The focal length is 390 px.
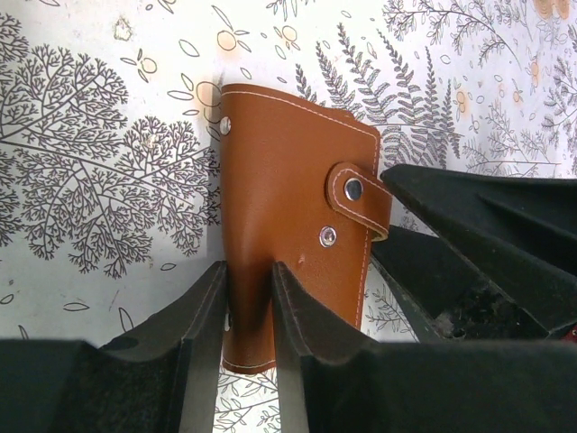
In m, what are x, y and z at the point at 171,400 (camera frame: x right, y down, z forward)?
(-0.017, 0.027, 0.056)

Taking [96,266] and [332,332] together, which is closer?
[332,332]

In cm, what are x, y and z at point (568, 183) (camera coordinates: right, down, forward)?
(10.5, -1.2, 15.5)

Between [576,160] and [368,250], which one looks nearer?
[368,250]

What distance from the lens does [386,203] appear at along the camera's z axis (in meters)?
0.179

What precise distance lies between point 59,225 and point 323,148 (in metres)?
0.101

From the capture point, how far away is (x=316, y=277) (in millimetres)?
162

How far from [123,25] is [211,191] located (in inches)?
2.57

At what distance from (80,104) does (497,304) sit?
18.6 cm

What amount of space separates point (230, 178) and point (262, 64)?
57mm

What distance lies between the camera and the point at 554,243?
14.0cm

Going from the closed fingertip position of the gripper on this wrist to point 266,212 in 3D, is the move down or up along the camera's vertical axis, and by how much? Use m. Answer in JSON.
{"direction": "up", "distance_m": 0.022}

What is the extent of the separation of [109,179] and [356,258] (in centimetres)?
10.7

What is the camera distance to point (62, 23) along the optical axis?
0.116 m

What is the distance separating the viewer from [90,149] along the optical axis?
0.398 feet

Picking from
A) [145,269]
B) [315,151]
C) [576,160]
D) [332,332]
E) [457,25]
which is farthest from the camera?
[576,160]

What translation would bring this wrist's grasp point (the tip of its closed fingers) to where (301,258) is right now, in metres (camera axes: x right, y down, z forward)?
(0.021, -0.004, 0.008)

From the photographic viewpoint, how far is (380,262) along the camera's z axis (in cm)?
18.9

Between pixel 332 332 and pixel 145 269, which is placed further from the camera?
pixel 145 269

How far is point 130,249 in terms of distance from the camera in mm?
129

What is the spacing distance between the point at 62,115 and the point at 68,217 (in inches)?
1.27

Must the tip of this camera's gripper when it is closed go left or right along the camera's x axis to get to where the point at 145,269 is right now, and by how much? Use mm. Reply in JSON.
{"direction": "left", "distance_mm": 35}

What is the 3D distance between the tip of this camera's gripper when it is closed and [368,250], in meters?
0.060

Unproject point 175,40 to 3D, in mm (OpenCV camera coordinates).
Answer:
(-42, -65, 140)

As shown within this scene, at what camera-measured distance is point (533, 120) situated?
0.325 meters

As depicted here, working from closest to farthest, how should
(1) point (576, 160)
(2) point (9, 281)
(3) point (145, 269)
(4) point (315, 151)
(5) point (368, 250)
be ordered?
(2) point (9, 281) → (3) point (145, 269) → (4) point (315, 151) → (5) point (368, 250) → (1) point (576, 160)

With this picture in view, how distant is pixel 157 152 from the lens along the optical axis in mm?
135
